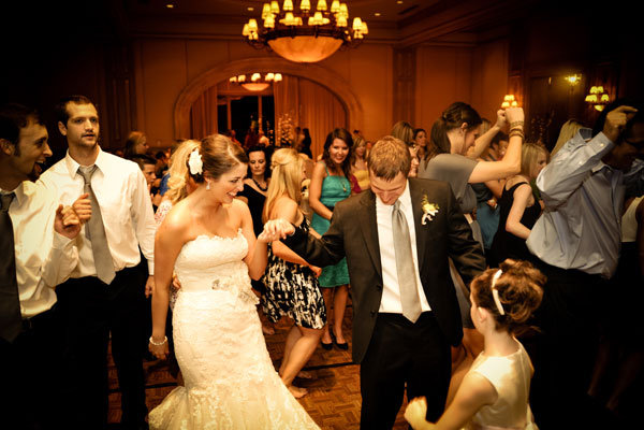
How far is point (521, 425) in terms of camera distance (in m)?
1.73

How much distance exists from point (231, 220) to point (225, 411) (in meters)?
0.88

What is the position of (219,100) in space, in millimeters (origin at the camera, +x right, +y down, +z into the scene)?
(-3456, -3854, 16578)

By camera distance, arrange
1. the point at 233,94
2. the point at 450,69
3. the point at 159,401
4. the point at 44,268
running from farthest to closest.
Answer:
the point at 233,94
the point at 450,69
the point at 159,401
the point at 44,268

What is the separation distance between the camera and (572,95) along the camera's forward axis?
915cm

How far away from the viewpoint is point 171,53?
11.3m

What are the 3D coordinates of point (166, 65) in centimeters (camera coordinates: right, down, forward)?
(-358, -345, 1134)

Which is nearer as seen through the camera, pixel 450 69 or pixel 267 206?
pixel 267 206

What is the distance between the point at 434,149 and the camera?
2.80 meters

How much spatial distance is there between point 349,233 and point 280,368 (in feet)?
5.28

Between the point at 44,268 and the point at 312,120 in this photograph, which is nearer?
the point at 44,268

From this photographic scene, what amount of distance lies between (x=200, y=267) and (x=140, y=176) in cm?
75

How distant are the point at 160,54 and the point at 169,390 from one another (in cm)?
972

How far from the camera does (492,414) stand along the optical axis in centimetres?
169

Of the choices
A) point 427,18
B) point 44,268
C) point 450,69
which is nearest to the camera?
point 44,268

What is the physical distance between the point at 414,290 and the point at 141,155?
124 inches

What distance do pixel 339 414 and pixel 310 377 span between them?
0.51 m

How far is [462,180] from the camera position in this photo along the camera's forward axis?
2.51 metres

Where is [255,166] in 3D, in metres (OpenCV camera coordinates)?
(-0.56, -0.42, 4.20)

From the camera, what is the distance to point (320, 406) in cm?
305

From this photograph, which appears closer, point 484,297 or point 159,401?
point 484,297

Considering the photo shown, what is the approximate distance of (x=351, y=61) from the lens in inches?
484

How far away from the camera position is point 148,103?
11.4 meters
